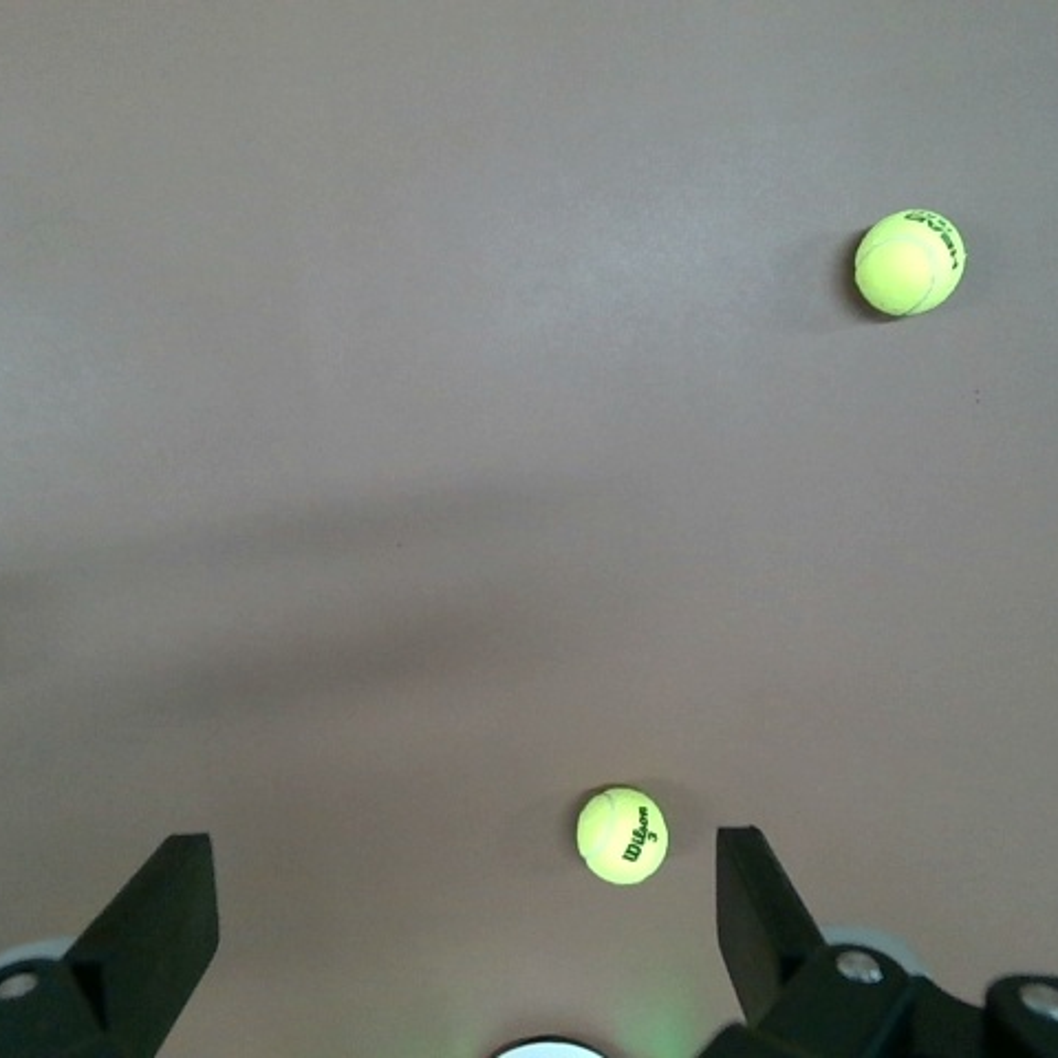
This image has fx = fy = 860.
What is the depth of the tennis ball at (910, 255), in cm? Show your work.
Actual size ≈ 6.5 cm
Edge pixels: (910, 210), (910, 314)
Size in pixels = 314 - 210 = 104 px
Depth = focal length × actual size / size in pixels = 860 × 6.5 / 104 = 53.8 cm
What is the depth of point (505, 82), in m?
0.574
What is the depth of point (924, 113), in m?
0.574
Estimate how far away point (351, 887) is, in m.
0.697
